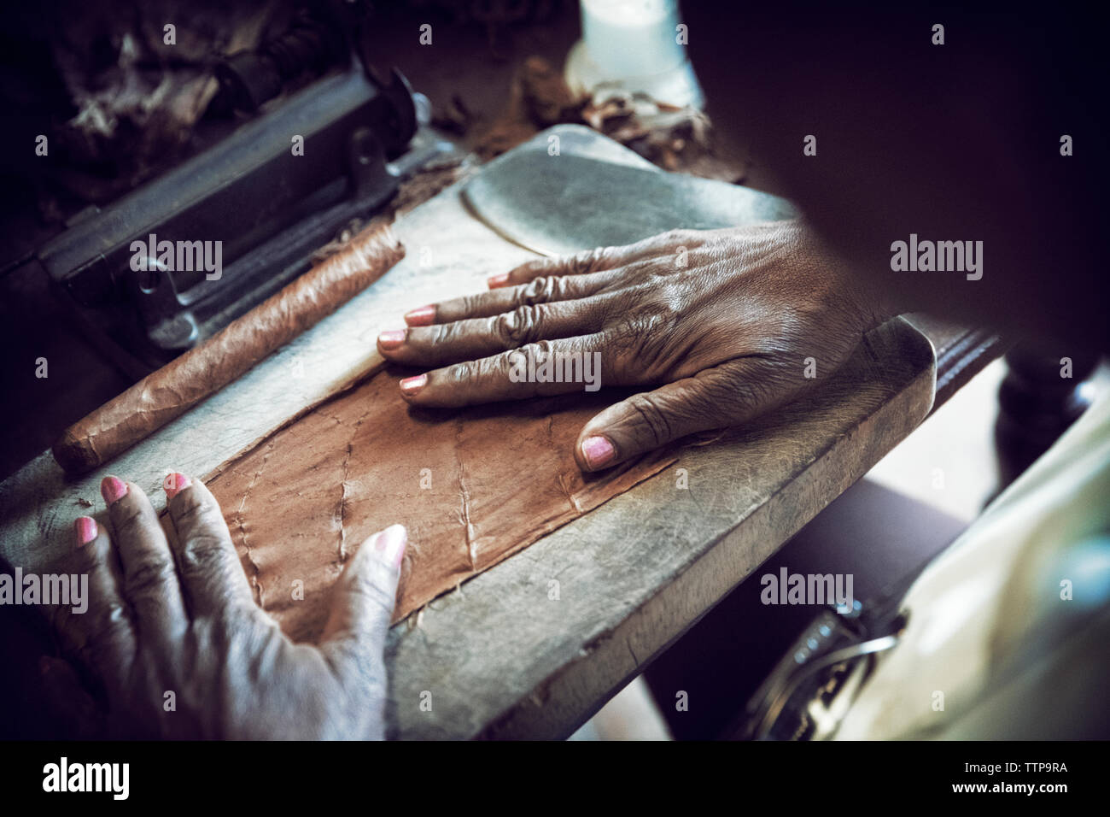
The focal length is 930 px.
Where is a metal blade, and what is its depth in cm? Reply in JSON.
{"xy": [605, 203], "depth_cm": 39.0}
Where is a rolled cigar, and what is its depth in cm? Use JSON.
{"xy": [226, 351], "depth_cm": 32.8}
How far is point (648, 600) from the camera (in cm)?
25.8
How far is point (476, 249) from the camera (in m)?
0.382
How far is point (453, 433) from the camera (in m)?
0.305
